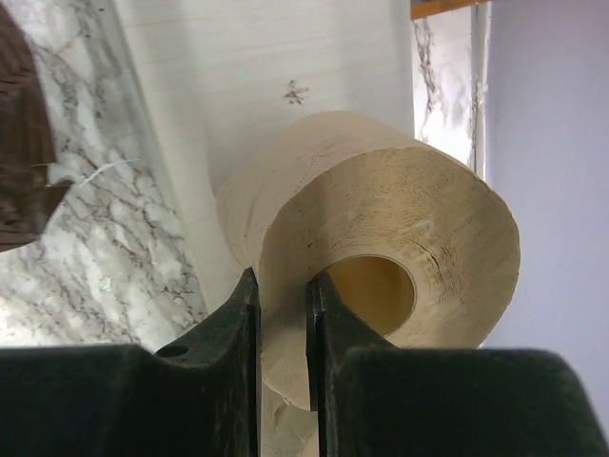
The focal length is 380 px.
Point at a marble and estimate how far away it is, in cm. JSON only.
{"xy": [108, 276], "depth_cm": 26.6}
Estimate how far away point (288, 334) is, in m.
0.132
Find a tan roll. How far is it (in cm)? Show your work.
Position in the image: (343, 189)
Edges: (258, 280), (495, 193)
Apparent span = √((495 - 258)² + (280 - 193)²) = 252 px
Actual span ≈ 8.5 cm
Distance = focal length × actual span / apparent span = 380 × 8.5 / 252 = 12.8 cm
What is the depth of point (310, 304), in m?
0.108
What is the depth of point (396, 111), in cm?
28.7
